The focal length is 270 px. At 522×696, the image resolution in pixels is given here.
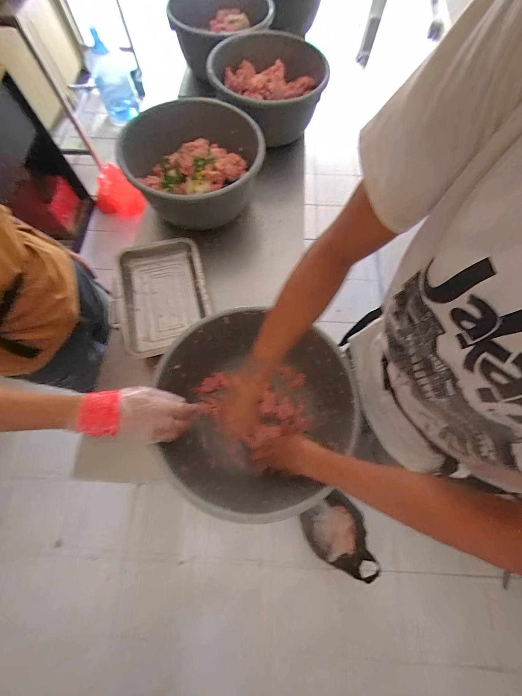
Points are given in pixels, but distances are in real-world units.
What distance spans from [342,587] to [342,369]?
3.833 feet

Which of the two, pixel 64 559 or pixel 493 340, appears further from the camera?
pixel 64 559

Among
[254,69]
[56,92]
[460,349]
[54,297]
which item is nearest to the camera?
[460,349]

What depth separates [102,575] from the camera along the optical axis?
1.194 m

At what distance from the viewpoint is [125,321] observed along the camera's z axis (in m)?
0.627

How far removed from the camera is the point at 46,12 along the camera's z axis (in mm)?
1394

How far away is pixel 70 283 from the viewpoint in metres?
0.625

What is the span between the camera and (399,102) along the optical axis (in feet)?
0.772

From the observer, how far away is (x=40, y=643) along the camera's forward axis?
44.13 inches

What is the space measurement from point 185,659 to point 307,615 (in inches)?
20.47

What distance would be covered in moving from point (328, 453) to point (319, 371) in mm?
228

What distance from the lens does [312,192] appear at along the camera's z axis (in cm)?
195.7

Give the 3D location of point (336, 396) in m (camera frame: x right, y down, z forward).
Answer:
(0.169, 0.108, 0.610)

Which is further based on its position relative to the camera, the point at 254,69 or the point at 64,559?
the point at 64,559

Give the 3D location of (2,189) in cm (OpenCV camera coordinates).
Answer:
(-123.4, -75.8, 129.6)

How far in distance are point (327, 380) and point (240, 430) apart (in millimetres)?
226

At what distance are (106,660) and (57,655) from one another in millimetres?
205

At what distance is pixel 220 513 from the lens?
420 millimetres

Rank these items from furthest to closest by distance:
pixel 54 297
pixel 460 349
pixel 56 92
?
pixel 56 92
pixel 54 297
pixel 460 349

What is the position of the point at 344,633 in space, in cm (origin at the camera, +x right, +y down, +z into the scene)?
(35.5, 120.8, 114.9)

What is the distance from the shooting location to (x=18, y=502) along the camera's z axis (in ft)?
4.289

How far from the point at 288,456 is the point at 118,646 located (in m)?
1.356
